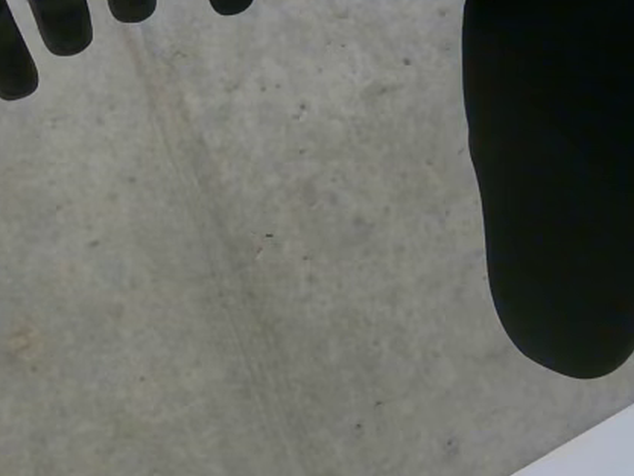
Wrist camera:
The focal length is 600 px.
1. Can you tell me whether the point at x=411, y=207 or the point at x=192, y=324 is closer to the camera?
The point at x=192, y=324
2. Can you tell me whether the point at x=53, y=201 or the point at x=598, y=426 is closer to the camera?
The point at x=53, y=201
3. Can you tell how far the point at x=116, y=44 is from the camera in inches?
Approximately 28.8in
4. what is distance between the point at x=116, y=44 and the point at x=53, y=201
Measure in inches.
Approximately 8.5in
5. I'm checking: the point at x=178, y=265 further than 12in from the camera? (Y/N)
Y
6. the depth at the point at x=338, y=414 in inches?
Approximately 30.5in
